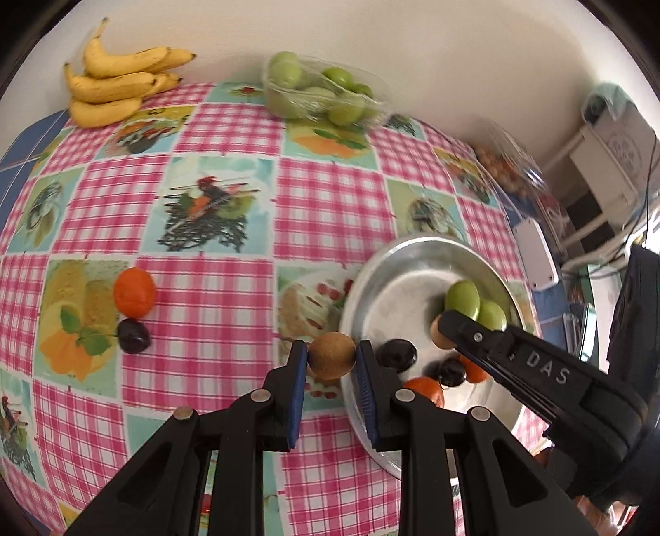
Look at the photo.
Q1. Tell me the distance between the camera and the surface at (476,135). I need it in centimetres.
A1. 40.5

Q2. Tell me the distance between the camera and the brown round fruit at pixel (332,358). I need it in centimetres.
A2. 12.0

Q3. Tell me the distance between the camera and the dark plum at pixel (134,336). I need it in centimetres.
A3. 13.4

Q4. Tell me the distance between the camera and the steel bowl at pixel (402,295). I need it in centimetres.
A4. 22.9

Q5. Tell me the distance between the camera and the surface at (390,179). I need it in centimetres.
A5. 28.5

Q6. Tell me the distance between the camera and the surface at (286,410). I need it in centimetres.
A6. 7.0

Q7. Depth reading at the surface at (224,210), in centimetres?
A7. 21.0

